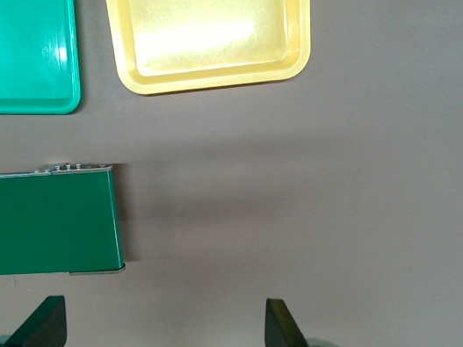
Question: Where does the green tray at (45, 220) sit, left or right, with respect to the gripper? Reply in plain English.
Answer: To grasp the green tray at (45, 220), the jaws have to slide left.

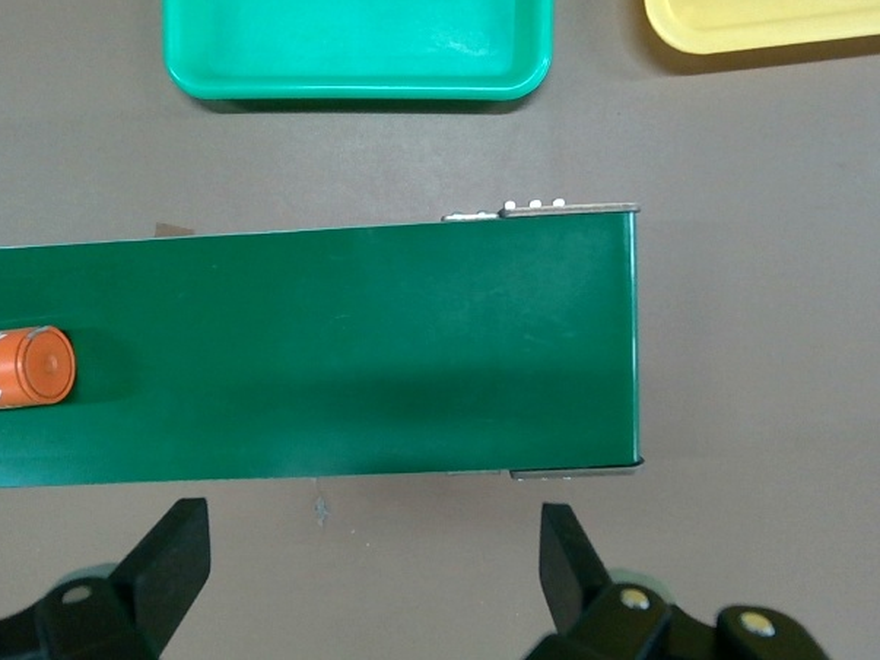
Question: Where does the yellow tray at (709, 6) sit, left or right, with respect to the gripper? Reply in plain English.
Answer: To grasp the yellow tray at (709, 6), the jaws have to slide right.

